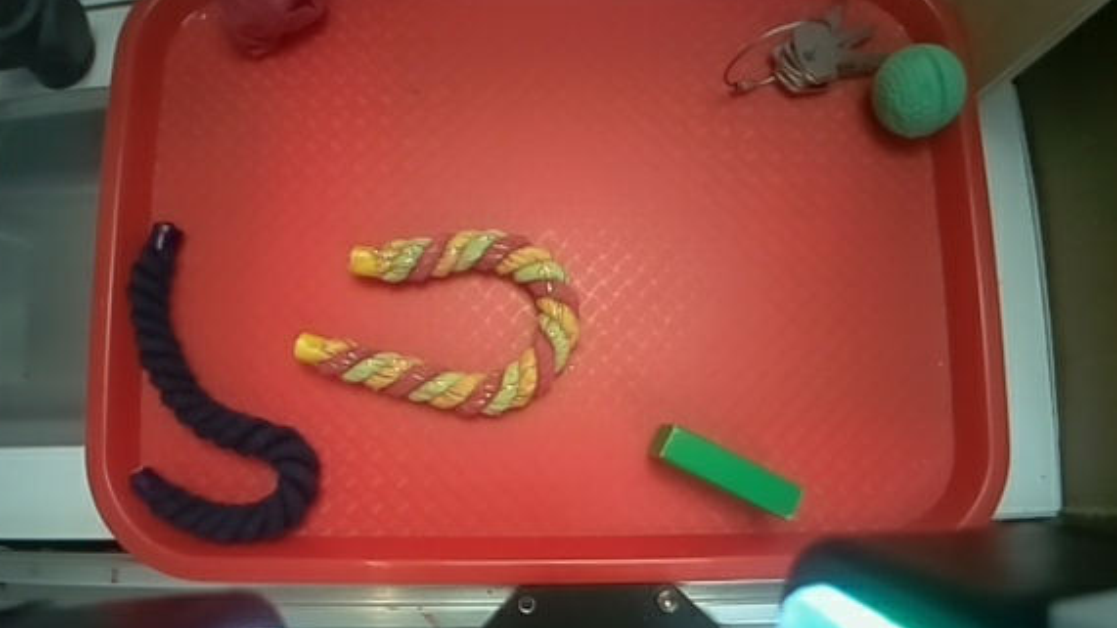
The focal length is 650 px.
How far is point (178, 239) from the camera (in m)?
0.289
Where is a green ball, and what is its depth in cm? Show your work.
Pixel: (922, 83)
Edges: (873, 91), (965, 91)
Apparent size = 965 - 873 = 92 px
True size ≈ 3.9 cm
Depth = focal length · true size / apparent size = 650 · 3.9 / 92 = 27.6 cm
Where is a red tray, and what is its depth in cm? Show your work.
Pixel: (779, 261)
Edges: (98, 258), (990, 258)
Apparent size = 990 - 98 = 892 px
True size ≈ 41.0 cm
Depth = focal length · true size / apparent size = 650 · 41.0 / 892 = 29.9 cm
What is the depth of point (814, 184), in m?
0.306
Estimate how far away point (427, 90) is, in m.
0.303
